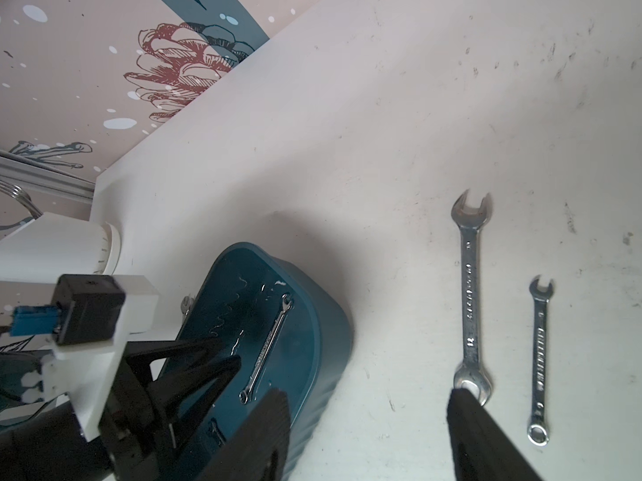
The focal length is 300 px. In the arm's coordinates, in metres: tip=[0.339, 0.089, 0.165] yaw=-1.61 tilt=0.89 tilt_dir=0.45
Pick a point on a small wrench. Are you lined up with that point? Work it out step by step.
Small wrench: pixel (539, 435)
Going straight down, the gripper lands at: (468, 362)
Error right in the picture ≈ 0.041 m
Error up in the picture ≈ -0.039 m
Picture right, in the arm's axes = (cos(yaw), sin(yaw)) = (cos(-1.61), sin(-1.61)) = (-0.039, -0.999)
Picture up, in the arm's axes = (-sin(yaw), cos(yaw)) = (0.999, -0.039)
Move = error right * picture right + error up * picture up = 0.041 * (-0.039, -0.999) + (-0.039) * (0.999, -0.039) = (-0.041, -0.039) m
Goal = tip + move = (0.339, 0.089) + (-0.041, -0.039) = (0.298, 0.050) m
Length of the move = sqrt((-0.041)^2 + (-0.039)^2) = 0.057 m
Lined up (within 0.02 m)? 0.057 >= 0.02, so no
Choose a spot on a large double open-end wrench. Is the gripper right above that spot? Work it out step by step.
Large double open-end wrench: pixel (471, 378)
Going straight down, the gripper lands at: (468, 362)
Error right in the picture ≈ 0.000 m
Error up in the picture ≈ -0.010 m
Picture right, in the arm's axes = (cos(yaw), sin(yaw)) = (cos(-1.61), sin(-1.61)) = (-0.039, -0.999)
Picture up, in the arm's axes = (-sin(yaw), cos(yaw)) = (0.999, -0.039)
Move = error right * picture right + error up * picture up = 0.000 * (-0.039, -0.999) + (-0.010) * (0.999, -0.039) = (-0.010, 0.000) m
Goal = tip + move = (0.339, 0.089) + (-0.010, 0.000) = (0.329, 0.089) m
Length of the move = sqrt((-0.010)^2 + 0.000^2) = 0.010 m
Lined up (within 0.02 m)? 0.010 < 0.02, so yes
